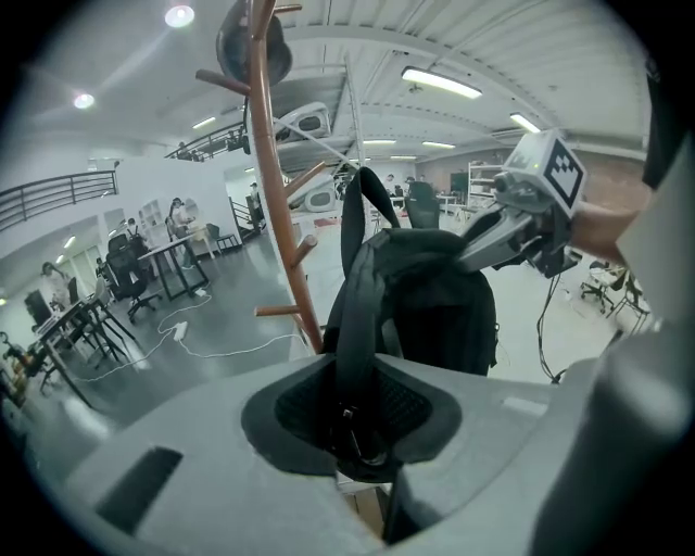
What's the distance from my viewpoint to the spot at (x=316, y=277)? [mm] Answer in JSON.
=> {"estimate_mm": 2106}
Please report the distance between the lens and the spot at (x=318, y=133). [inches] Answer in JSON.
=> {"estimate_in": 28.4}
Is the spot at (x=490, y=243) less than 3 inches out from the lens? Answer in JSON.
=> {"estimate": false}
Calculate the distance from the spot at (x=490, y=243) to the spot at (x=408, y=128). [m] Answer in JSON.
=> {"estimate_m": 5.613}
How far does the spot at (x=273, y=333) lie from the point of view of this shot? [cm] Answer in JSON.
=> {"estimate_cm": 112.3}
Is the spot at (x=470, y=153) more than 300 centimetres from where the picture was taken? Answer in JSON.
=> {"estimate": true}
